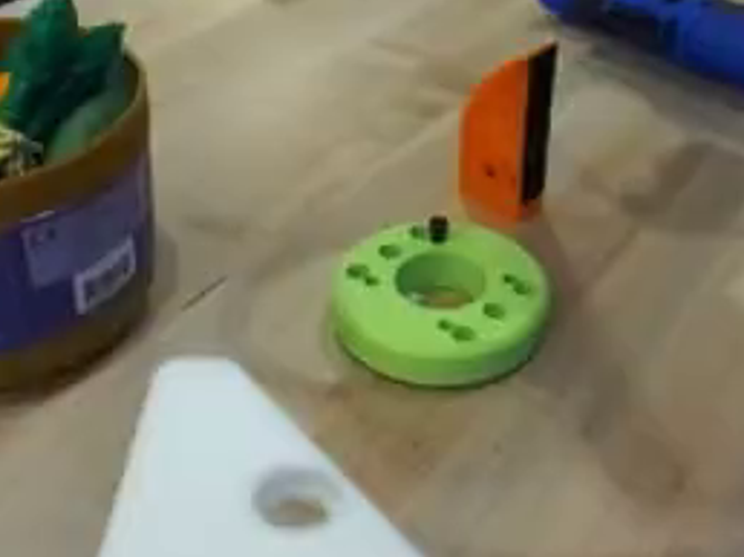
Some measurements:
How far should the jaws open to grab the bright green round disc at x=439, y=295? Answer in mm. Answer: 86
